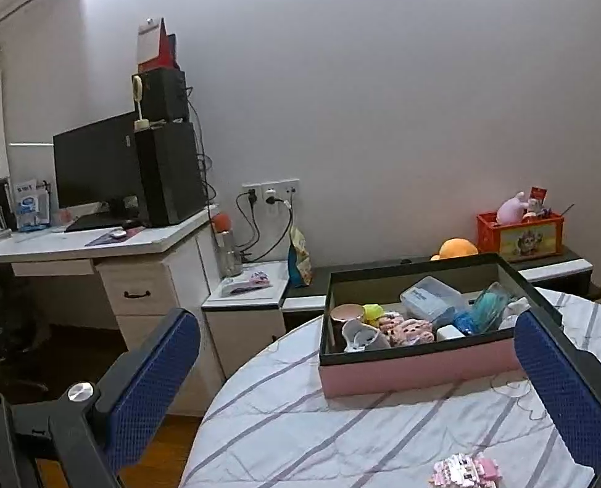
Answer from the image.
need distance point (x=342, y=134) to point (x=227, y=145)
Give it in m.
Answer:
0.491 m
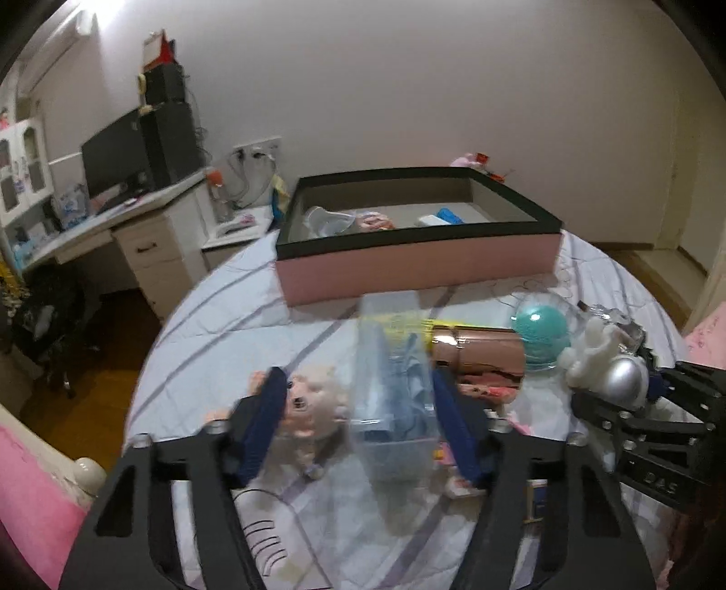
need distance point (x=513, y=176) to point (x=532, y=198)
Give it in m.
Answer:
0.217 m
